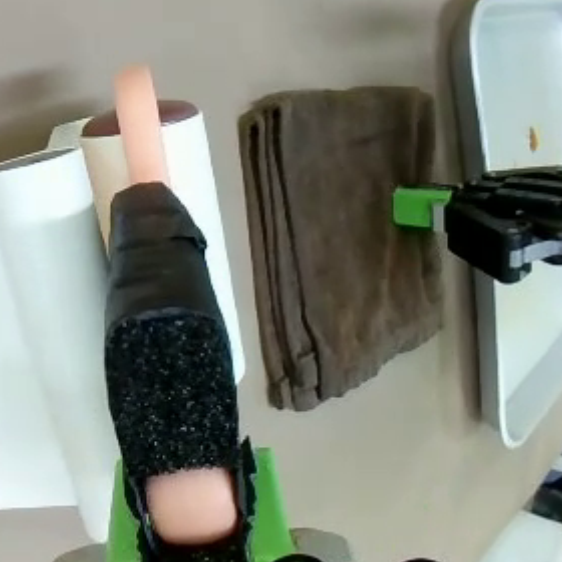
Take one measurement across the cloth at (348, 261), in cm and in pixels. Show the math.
True size ≈ 16.3 cm
Edge pixels: (333, 91), (360, 381)
Apparent size = √((360 - 333)² + (381 - 91)²) = 291 px
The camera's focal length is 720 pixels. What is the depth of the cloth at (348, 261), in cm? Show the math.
Depth = focal length × true size / apparent size = 720 × 16.3 / 291 = 40.3 cm
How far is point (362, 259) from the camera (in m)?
0.40
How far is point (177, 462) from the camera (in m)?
0.11
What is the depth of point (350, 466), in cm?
44.0
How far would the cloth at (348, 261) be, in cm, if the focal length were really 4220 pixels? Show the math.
Depth = focal length × true size / apparent size = 4220 × 16.3 / 291 = 236.4 cm
